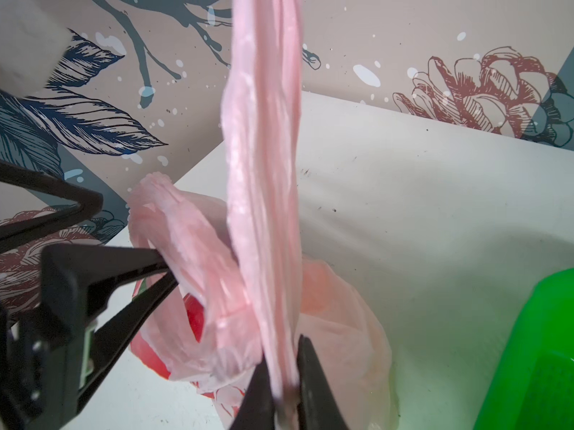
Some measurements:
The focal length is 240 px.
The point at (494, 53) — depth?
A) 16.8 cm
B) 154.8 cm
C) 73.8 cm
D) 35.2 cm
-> D) 35.2 cm
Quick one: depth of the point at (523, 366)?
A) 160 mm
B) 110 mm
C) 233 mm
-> A) 160 mm
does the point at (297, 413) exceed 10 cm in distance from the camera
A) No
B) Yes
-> A) No
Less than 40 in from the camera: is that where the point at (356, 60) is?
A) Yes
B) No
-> A) Yes
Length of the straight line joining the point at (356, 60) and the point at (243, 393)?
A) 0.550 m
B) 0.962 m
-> A) 0.550 m
